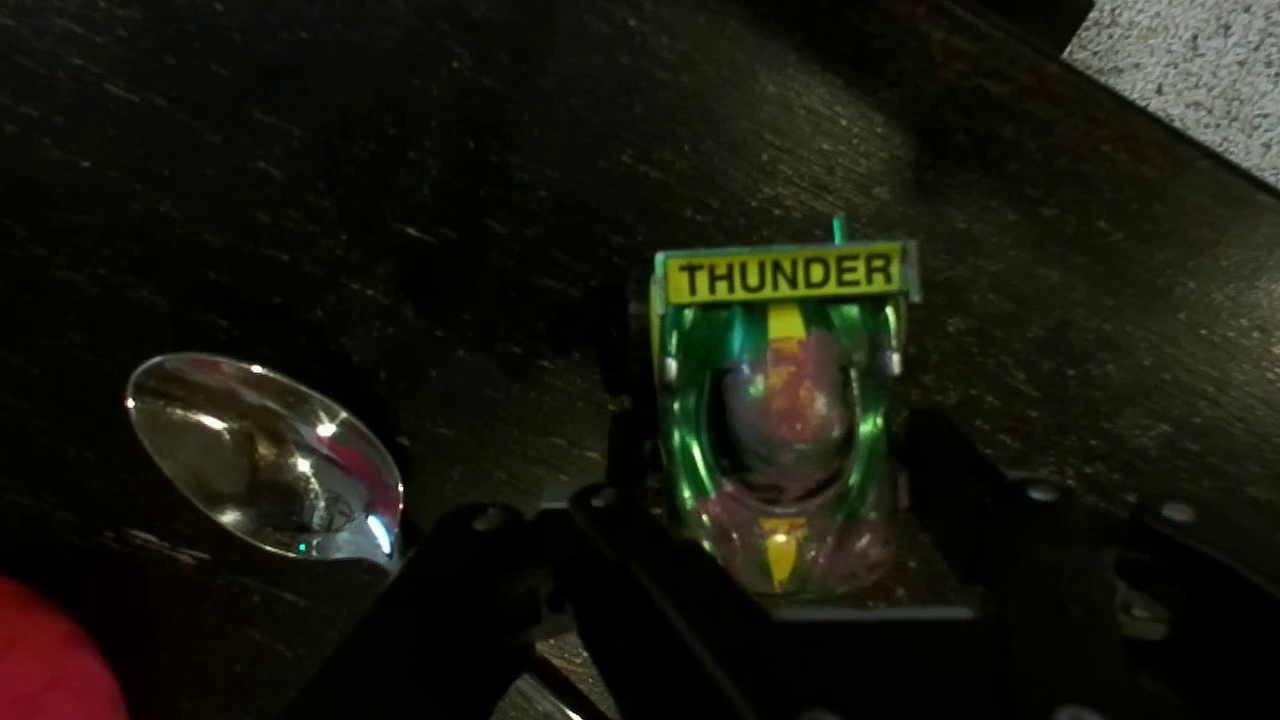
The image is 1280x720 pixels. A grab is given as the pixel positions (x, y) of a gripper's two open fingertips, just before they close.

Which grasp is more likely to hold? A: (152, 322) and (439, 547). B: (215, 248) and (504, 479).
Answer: A

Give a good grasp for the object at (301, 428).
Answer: [[158, 312], [420, 572]]

